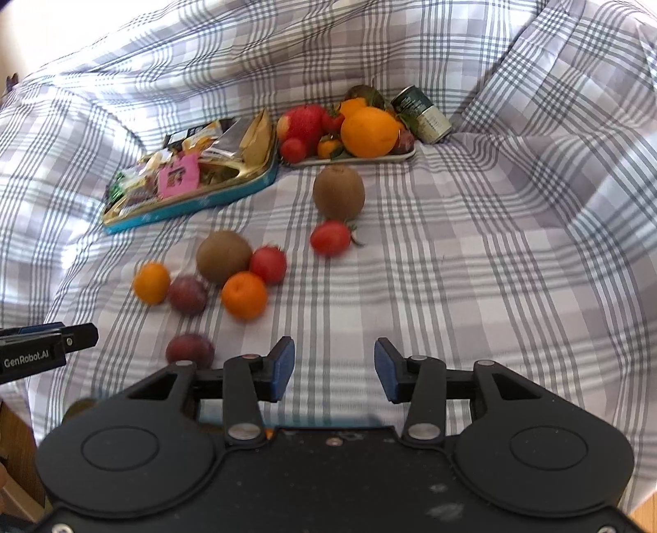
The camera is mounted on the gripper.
Which side of centre, right or left, is the only one the plum is present in? left
If the wrist camera were rolled a full turn about its viewing axis before the shot, which side of the plum would the tomato at (x=330, y=238) appear on, left or right? right
Suppose you list the objects from nearest to farthest relative to the camera. Is the pink packet at (x=178, y=175) listed earlier than the plum? no
Of the red apple and the plum, is the red apple the one that isn't nearer the camera? yes
